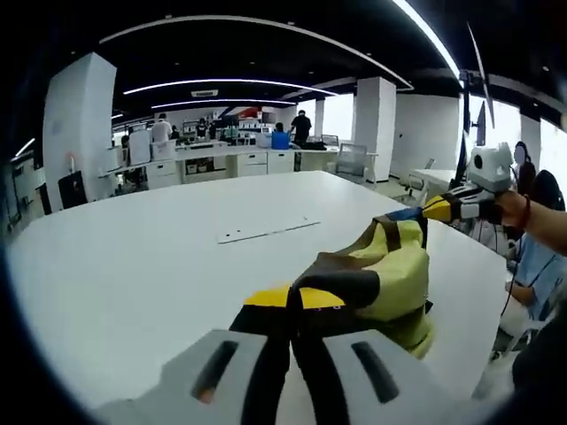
Between the spot at [375, 120] and the spot at [327, 55], the object deeper in the scene is the spot at [375, 120].
Of the spot at [151, 156] and the spot at [415, 107], the one with the larger depth is the spot at [415, 107].
The depth of the spot at [170, 143] is 1.8 meters.
The distance separating the spot at [415, 107] and the spot at [170, 143] is roughly 5.4 meters.
